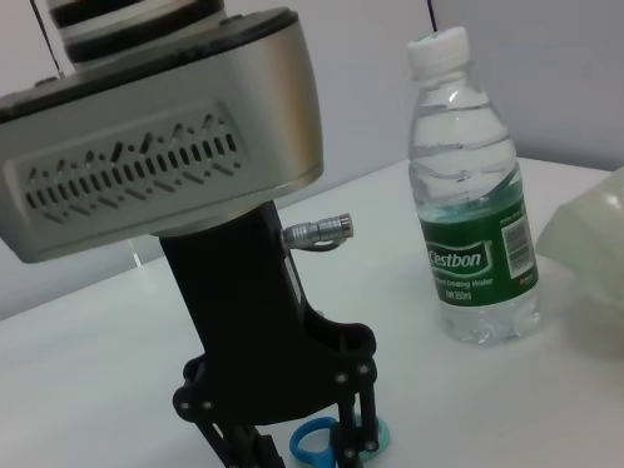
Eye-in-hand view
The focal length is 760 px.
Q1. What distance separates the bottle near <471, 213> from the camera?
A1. The camera is separated from the bottle near <471, 213> by 41.5 centimetres.

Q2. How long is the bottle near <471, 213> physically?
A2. The longest measurement of the bottle near <471, 213> is around 17.7 centimetres.

